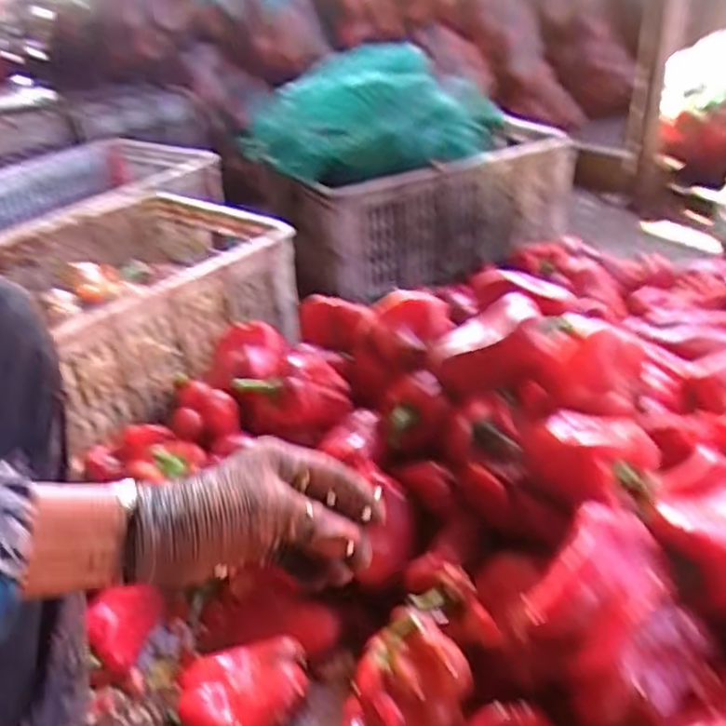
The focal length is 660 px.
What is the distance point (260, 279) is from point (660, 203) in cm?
112.8

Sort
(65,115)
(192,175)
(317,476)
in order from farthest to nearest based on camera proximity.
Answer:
1. (65,115)
2. (192,175)
3. (317,476)

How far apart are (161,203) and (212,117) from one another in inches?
20.17

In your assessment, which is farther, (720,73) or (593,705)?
(720,73)

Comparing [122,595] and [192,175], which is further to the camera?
[192,175]

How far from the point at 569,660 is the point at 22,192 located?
1332mm

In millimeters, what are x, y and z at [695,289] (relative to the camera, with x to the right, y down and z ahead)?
(538, -120, 1063)

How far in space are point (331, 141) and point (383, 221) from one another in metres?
0.166

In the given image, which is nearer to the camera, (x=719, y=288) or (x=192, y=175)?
(x=719, y=288)

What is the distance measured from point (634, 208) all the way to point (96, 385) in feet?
4.426

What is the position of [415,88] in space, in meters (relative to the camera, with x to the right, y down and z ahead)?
(0.088, -0.460, 1.103)

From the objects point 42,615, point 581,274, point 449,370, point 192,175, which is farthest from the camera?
point 192,175

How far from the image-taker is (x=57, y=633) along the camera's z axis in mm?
479

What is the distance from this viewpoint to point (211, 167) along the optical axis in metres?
1.199

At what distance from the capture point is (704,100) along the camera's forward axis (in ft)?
5.039

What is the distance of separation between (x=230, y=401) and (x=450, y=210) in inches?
23.26

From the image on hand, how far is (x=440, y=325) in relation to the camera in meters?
0.741

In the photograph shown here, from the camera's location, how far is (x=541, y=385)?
642mm

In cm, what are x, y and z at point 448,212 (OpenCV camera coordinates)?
(14.9, -26.3, 115.0)

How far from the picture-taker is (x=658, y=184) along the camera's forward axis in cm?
155.7

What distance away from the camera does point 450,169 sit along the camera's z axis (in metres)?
1.049

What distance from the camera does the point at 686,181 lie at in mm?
1519

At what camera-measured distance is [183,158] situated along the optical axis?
121.2 cm
